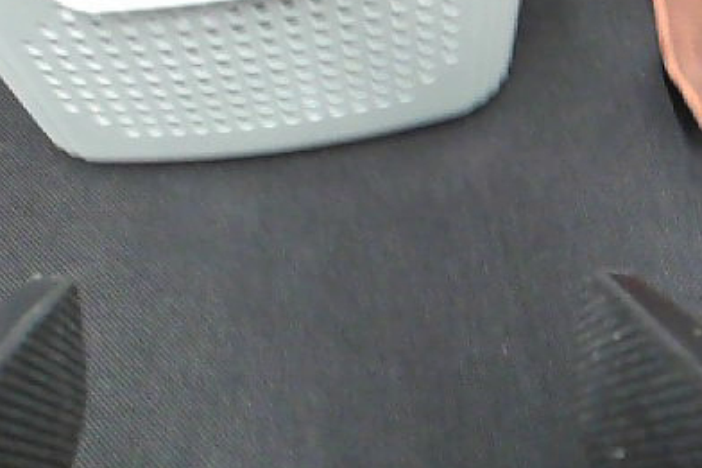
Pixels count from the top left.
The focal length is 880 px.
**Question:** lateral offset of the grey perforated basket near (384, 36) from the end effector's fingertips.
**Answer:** From here, 0.027 metres right.

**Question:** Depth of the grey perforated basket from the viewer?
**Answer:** I'd say 0.357 metres.

